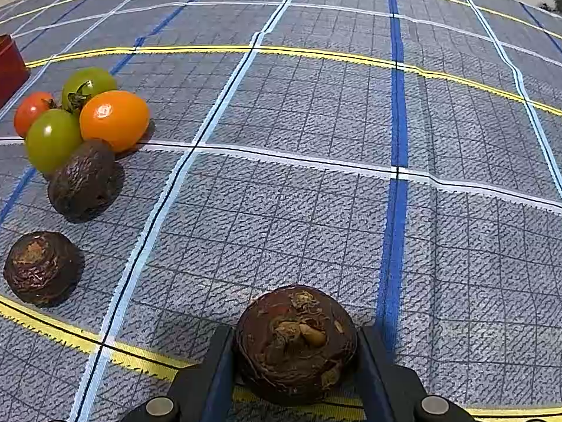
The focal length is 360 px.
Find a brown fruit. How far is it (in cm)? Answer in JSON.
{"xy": [295, 343], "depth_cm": 10.3}
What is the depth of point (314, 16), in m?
0.272
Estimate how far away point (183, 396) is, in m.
0.079
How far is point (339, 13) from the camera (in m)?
0.277
